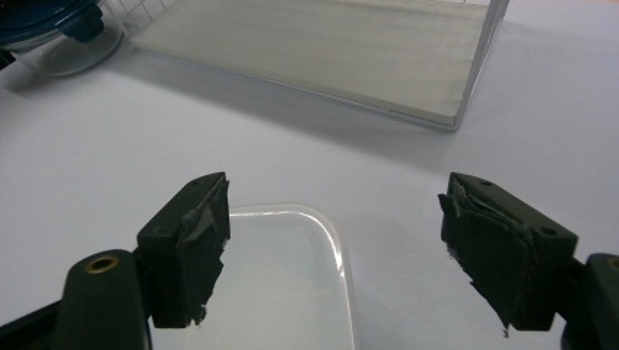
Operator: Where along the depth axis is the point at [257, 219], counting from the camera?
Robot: Roughly 0.237 m from the viewpoint.
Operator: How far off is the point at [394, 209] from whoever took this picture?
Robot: It's about 0.223 m away.
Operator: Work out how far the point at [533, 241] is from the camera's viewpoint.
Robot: Depth: 0.065 m.
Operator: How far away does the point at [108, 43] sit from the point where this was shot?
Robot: I'd say 0.405 m.
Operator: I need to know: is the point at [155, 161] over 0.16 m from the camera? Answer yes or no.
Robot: Yes
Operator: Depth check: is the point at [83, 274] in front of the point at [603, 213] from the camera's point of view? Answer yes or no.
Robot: Yes
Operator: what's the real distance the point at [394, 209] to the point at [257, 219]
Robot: That's roughly 0.100 m.
